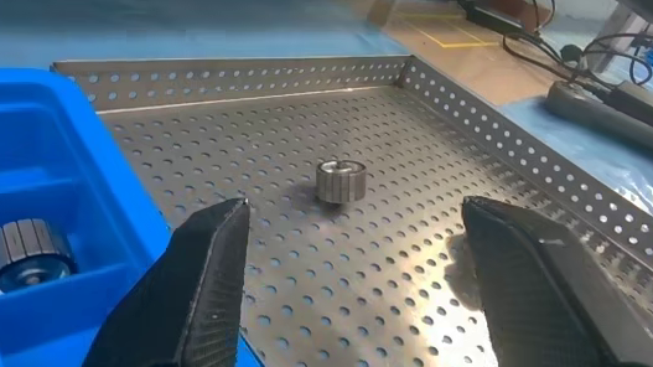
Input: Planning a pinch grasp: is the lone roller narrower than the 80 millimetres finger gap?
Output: yes
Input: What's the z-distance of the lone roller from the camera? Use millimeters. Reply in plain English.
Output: Maybe 324 millimetres.
